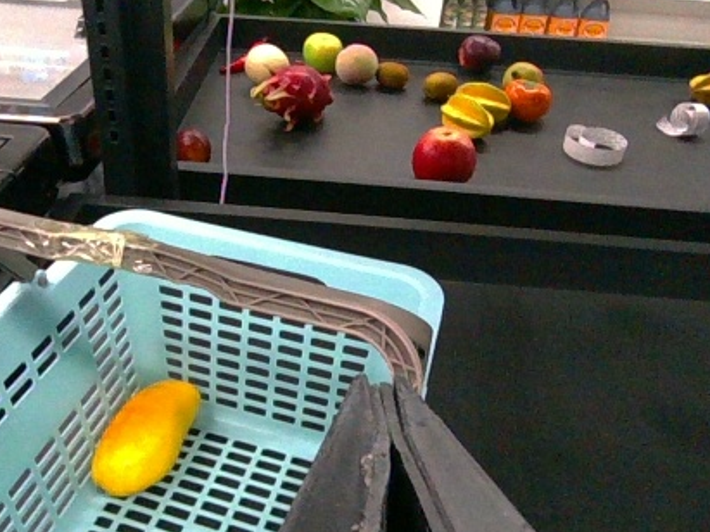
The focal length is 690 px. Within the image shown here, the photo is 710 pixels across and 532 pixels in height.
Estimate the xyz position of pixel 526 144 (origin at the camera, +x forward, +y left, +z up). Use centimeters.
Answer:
(123.3, -29.8, 21.3)

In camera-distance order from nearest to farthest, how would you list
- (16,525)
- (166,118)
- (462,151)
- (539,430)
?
(16,525), (539,430), (166,118), (462,151)

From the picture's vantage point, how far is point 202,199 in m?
0.91

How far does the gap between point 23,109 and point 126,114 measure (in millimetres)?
139

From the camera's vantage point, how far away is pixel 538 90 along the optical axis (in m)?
1.28

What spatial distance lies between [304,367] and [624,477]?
306mm

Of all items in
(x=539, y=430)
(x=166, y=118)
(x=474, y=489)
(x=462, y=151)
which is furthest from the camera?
(x=462, y=151)

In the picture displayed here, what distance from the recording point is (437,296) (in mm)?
517

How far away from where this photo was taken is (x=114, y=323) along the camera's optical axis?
0.57 meters

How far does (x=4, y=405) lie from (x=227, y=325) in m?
0.20

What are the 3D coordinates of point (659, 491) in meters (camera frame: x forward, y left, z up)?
(0.629, -0.268, -0.200)

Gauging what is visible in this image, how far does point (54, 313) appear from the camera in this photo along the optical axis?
1.578ft

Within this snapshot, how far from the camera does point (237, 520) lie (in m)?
0.55

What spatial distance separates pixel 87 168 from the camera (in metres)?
0.83

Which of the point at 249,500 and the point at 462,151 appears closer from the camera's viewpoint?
the point at 249,500

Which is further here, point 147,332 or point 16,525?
point 147,332

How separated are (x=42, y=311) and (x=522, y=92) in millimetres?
1020

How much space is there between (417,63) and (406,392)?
150.2 cm

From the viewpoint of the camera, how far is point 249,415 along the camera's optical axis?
0.63 meters

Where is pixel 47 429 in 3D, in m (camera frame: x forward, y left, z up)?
(0.489, 0.225, -0.120)

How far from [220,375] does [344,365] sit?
0.12 meters

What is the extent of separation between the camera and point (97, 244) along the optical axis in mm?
318

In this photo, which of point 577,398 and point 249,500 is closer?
point 249,500
